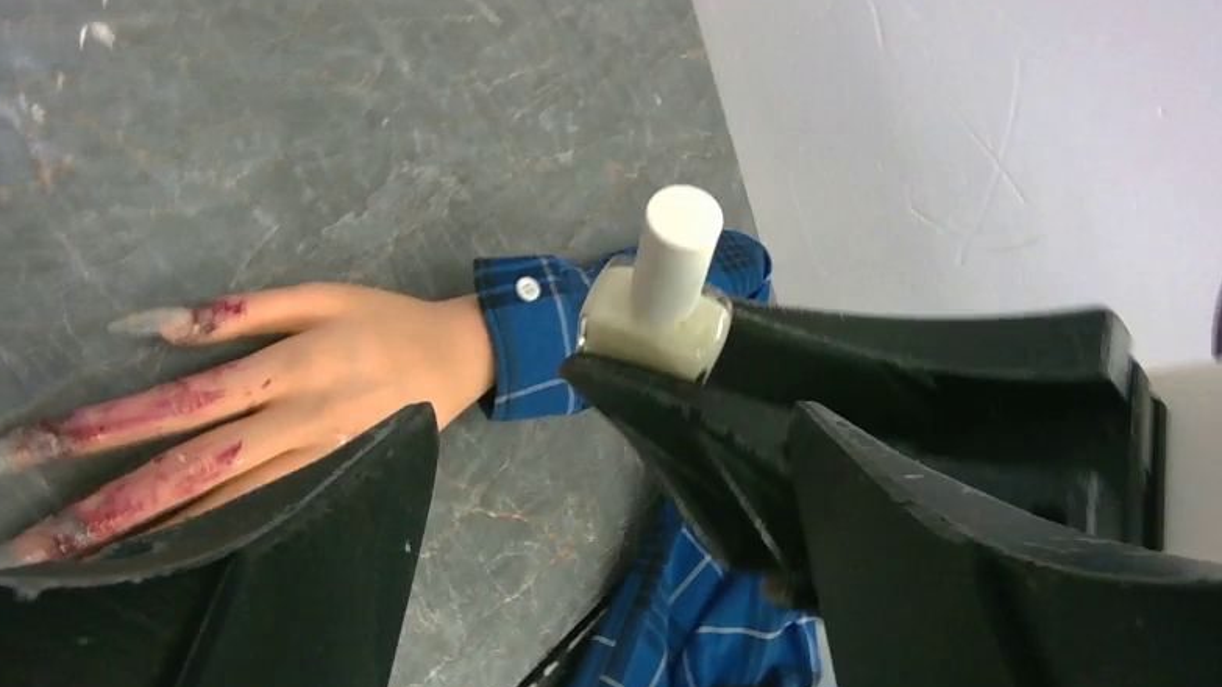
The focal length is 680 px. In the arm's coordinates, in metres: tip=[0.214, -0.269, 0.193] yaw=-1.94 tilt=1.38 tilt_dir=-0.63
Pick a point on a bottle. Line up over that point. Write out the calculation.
Bottle: at (654, 317)
Going straight down, the gripper lands at: (224, 495)
Error right in the image ≈ 0.003 m
Error up in the image ≈ 0.024 m
Image right, in the arm's axes = (cos(yaw), sin(yaw)) = (cos(-1.94), sin(-1.94)) = (-0.361, -0.933)
Image up, in the arm's axes = (-sin(yaw), cos(yaw)) = (0.933, -0.361)
Move = error right * image right + error up * image up = 0.003 * (-0.361, -0.933) + 0.024 * (0.933, -0.361) = (0.021, -0.011) m
New position = tip + move = (0.214, -0.269) + (0.021, -0.011) = (0.235, -0.280) m
Distance to move = sqrt(0.021^2 + (-0.011)^2) = 0.024 m
Lined up before the move (within 0.02 m)? 0.024 >= 0.02, so no
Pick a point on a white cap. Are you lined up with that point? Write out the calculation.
White cap: at (682, 217)
Going straight down, the gripper lands at: (224, 495)
Error right in the image ≈ -0.016 m (as if seen from straight overhead; perspective puts the point's pixel right of the landing spot)
Error up in the image ≈ 0.033 m
Image right, in the arm's axes = (cos(yaw), sin(yaw)) = (cos(-1.94), sin(-1.94)) = (-0.361, -0.933)
Image up, in the arm's axes = (-sin(yaw), cos(yaw)) = (0.933, -0.361)
Move = error right * image right + error up * image up = -0.016 * (-0.361, -0.933) + 0.033 * (0.933, -0.361) = (0.037, 0.003) m
New position = tip + move = (0.214, -0.269) + (0.037, 0.003) = (0.251, -0.266) m
Distance to move = sqrt(0.037^2 + 0.003^2) = 0.037 m
Lined up (within 0.02 m)? 0.037 >= 0.02, so no
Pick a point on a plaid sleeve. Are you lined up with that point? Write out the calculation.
Plaid sleeve: at (531, 288)
Going straight down, the gripper lands at: (224, 495)
Error right in the image ≈ 0.105 m
Error up in the image ≈ 0.110 m
Image right, in the arm's axes = (cos(yaw), sin(yaw)) = (cos(-1.94), sin(-1.94)) = (-0.361, -0.933)
Image up, in the arm's axes = (-sin(yaw), cos(yaw)) = (0.933, -0.361)
Move = error right * image right + error up * image up = 0.105 * (-0.361, -0.933) + 0.110 * (0.933, -0.361) = (0.065, -0.138) m
New position = tip + move = (0.214, -0.269) + (0.065, -0.138) = (0.279, -0.407) m
Distance to move = sqrt(0.065^2 + (-0.138)^2) = 0.153 m
Lined up (within 0.02 m)? 0.153 >= 0.02, so no
